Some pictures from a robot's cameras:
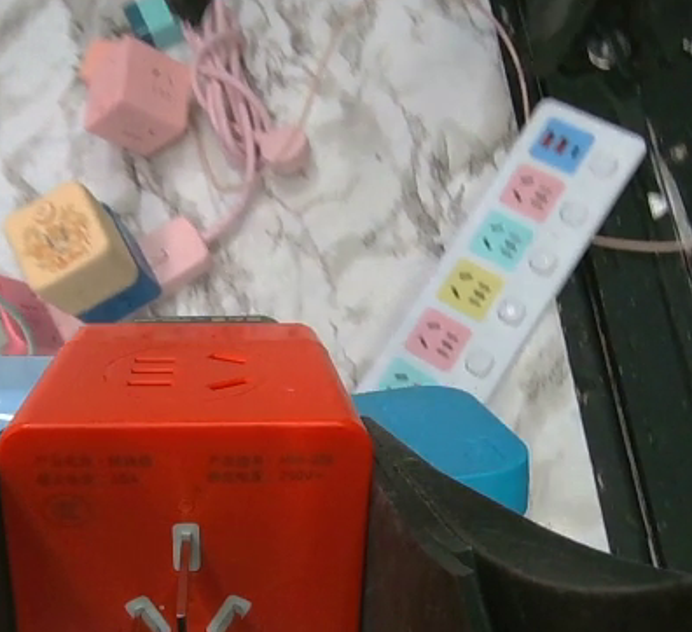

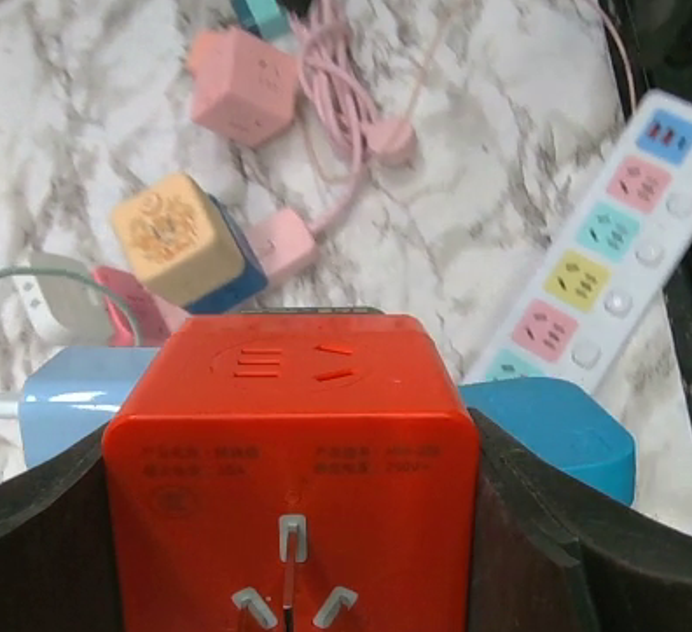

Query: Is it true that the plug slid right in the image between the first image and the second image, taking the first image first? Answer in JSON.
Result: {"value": "yes"}
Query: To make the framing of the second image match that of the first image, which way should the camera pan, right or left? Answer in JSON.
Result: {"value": "right"}
